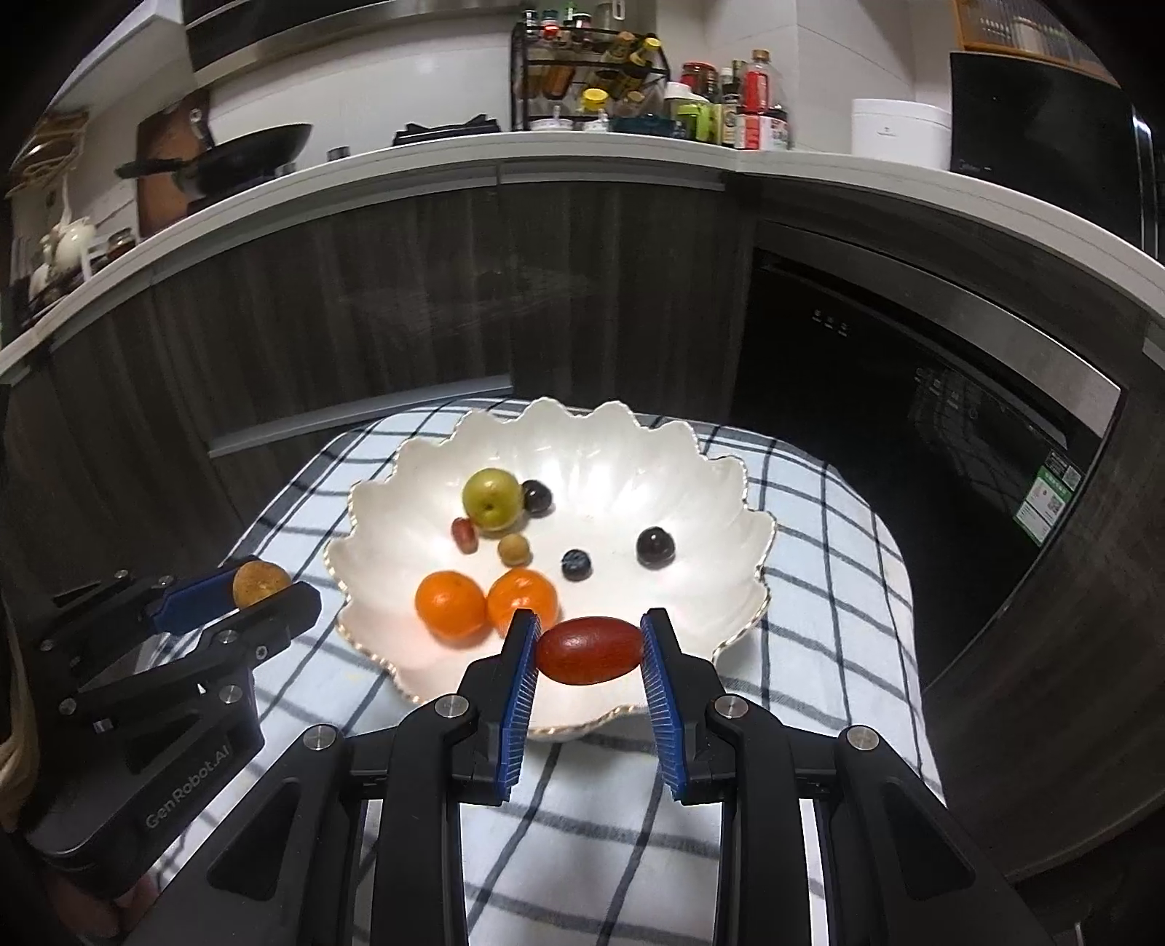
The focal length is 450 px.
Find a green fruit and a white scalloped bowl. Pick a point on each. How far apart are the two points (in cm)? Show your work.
Green fruit: pixel (491, 497), depth ≈ 32.7 cm
White scalloped bowl: pixel (617, 477), depth ≈ 37.7 cm
Gap in the image plane ≈ 9.6 cm
Depth gap = 37.7 − 32.7 = 5.0 cm
Total distance = √(gap in the image plane² + depth gap²) = √(9.6² + 5.0²) = 10.8 cm
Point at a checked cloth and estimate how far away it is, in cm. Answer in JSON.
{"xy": [592, 855], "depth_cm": 17.4}
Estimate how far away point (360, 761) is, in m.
0.06
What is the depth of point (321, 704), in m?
0.23
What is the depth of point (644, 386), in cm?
79.1
